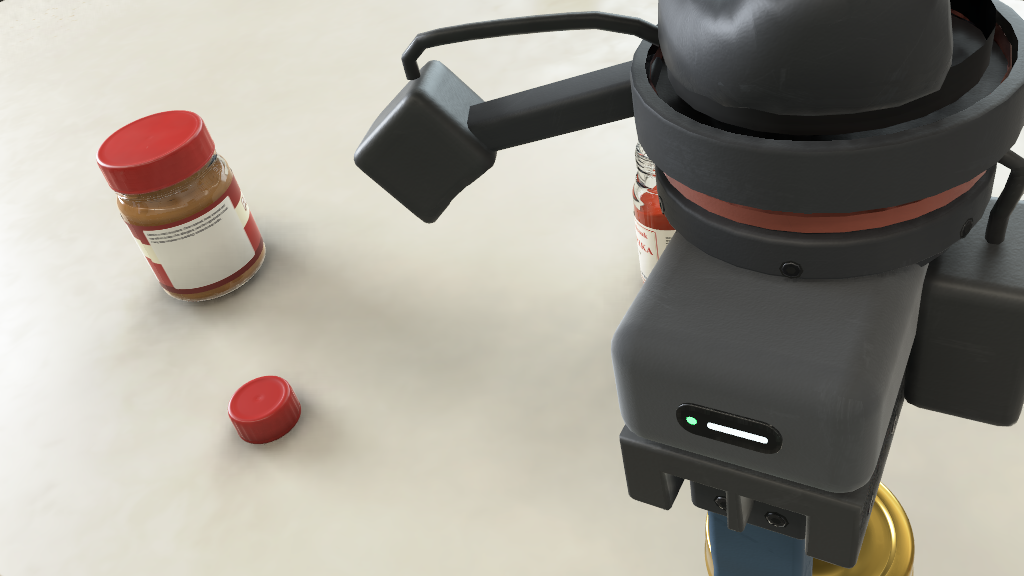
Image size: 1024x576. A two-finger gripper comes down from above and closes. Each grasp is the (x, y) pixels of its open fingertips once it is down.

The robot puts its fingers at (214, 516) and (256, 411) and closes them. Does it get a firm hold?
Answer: No

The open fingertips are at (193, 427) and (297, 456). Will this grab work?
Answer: No

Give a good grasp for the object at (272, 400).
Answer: [[220, 440], [313, 390]]

